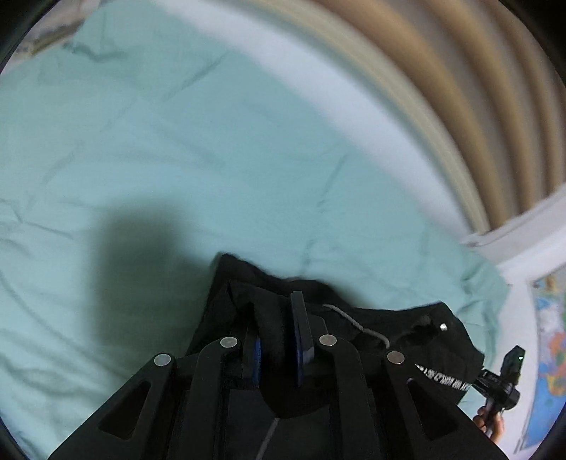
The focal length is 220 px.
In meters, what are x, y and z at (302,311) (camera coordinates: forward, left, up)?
(0.093, -0.010, -0.030)

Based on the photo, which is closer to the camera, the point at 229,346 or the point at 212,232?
the point at 229,346

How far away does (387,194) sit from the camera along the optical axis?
50.6cm

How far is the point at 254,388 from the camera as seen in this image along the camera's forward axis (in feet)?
0.202

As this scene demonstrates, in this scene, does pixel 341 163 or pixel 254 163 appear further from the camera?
pixel 341 163

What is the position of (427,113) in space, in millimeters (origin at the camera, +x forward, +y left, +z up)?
(409, -395, 346)

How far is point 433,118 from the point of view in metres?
0.413

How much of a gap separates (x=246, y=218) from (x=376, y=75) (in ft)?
1.564

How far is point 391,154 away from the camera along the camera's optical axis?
56.5cm

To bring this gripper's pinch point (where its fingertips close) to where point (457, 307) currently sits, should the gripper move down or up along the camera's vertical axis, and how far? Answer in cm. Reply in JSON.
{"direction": "down", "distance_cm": 20.3}

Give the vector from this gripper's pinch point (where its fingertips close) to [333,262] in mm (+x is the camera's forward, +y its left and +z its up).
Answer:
(225, -90, 3)

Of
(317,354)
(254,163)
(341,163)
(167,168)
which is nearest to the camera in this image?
(317,354)

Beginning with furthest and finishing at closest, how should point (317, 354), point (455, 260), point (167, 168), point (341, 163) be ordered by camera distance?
point (455, 260) > point (341, 163) > point (167, 168) > point (317, 354)

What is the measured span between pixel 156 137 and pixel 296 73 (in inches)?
15.43

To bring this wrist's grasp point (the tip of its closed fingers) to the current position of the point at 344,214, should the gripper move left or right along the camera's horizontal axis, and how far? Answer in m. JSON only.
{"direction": "right", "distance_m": 0.126}

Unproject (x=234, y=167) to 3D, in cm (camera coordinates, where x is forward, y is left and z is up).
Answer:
(27.4, 5.9, 10.1)

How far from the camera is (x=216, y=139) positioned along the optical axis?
270 millimetres

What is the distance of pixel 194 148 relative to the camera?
244 mm

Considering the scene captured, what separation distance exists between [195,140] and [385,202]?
446mm

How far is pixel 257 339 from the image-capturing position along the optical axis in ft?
0.265

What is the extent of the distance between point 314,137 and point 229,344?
1.394ft

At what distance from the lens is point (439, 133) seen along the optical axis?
0.446 m

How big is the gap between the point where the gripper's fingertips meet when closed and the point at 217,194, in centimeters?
16.4

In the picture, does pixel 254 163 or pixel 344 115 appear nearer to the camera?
pixel 254 163

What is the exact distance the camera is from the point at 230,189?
0.259 metres

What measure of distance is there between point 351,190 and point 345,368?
427 millimetres

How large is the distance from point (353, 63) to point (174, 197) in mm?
497
